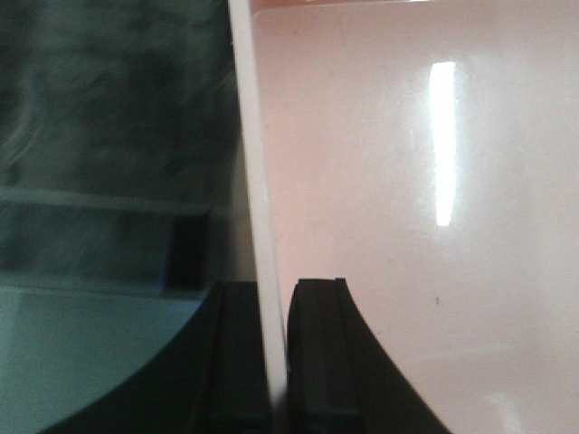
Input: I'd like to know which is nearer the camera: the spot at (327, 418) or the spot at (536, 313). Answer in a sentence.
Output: The closer one is the spot at (327, 418).
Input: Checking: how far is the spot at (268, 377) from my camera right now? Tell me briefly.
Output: 8.0 cm from the camera.
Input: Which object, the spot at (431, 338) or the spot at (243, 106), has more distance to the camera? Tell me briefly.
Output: Farther: the spot at (431, 338)
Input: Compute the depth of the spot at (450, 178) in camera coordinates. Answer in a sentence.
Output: I'd estimate 20.7 cm.
